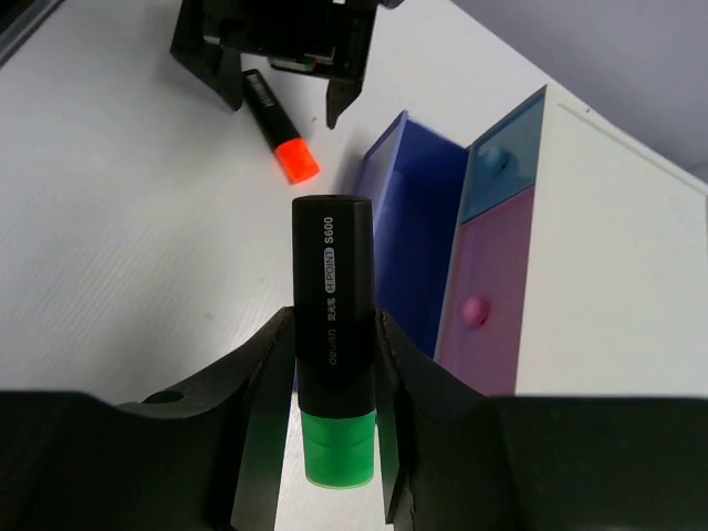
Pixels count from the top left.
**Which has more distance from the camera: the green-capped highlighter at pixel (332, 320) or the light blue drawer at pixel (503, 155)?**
the light blue drawer

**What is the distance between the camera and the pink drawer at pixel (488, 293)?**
27.0 cm

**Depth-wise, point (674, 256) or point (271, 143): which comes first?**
point (674, 256)

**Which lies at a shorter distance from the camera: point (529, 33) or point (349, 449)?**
point (349, 449)

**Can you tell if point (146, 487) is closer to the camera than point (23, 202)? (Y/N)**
Y

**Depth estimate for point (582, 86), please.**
59.8 cm

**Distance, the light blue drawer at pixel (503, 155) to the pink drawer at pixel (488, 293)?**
10.2 cm

